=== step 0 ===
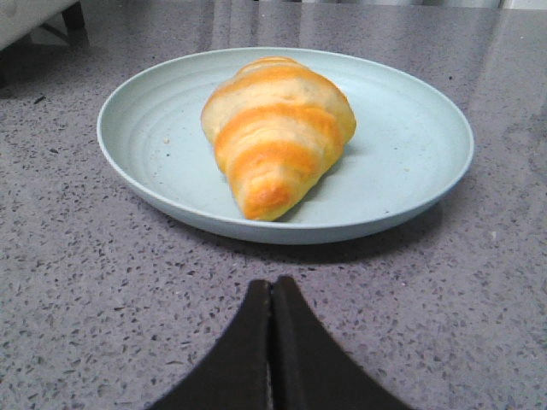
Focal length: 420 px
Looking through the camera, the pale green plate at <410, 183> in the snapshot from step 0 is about 22 cm away.
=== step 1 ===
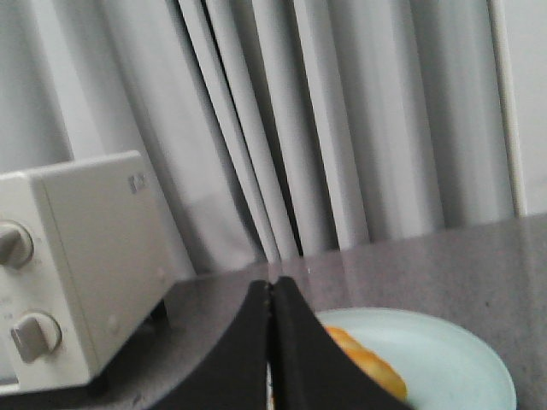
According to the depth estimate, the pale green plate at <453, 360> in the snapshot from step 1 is 30 cm from the camera.
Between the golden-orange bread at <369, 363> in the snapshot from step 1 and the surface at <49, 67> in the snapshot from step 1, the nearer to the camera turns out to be the golden-orange bread at <369, 363> in the snapshot from step 1.
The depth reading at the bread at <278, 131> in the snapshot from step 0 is 20 cm.
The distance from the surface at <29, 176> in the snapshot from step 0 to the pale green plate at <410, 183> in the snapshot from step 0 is 20 cm.
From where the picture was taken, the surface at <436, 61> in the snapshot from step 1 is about 61 cm away.
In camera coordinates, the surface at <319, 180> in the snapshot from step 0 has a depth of 22 cm.
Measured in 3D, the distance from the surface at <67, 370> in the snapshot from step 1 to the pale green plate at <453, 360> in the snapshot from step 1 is 29 cm.
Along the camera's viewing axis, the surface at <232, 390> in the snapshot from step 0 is 7 cm out.
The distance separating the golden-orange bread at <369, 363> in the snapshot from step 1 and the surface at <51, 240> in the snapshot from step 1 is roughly 24 cm.
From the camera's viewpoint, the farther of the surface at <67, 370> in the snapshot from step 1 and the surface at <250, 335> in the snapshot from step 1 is the surface at <67, 370> in the snapshot from step 1.
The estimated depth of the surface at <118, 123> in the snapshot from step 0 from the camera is 23 cm.
